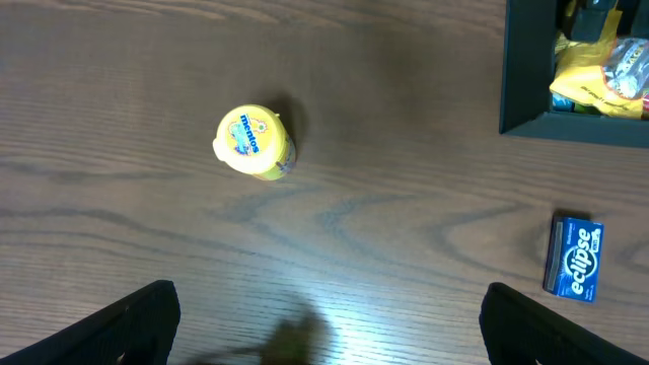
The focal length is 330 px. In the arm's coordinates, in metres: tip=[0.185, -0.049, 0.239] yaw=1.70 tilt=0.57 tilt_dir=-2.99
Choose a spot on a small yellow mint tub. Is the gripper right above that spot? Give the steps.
Small yellow mint tub: at (254, 145)
Spot straight below the gripper: (329, 241)
Offset right in the picture ≈ -0.060 m
Offset up in the picture ≈ 0.080 m
Picture right, in the arm's axes = (cos(yaw), sin(yaw)) = (cos(1.70), sin(1.70)) = (-0.129, 0.992)
Picture up, in the arm's axes = (-sin(yaw), cos(yaw)) = (-0.992, -0.129)
Move = offset right × picture right + offset up × picture up = -0.060 × (-0.129, 0.992) + 0.080 × (-0.992, -0.129) = (-0.072, -0.070) m
New position = tip + move = (0.185, -0.049) + (-0.072, -0.070) = (0.113, -0.119) m
Distance to move = √((-0.072)² + (-0.070)²) = 0.100 m
Lined up (within 0.02 m)? 0.100 ≥ 0.02, so no
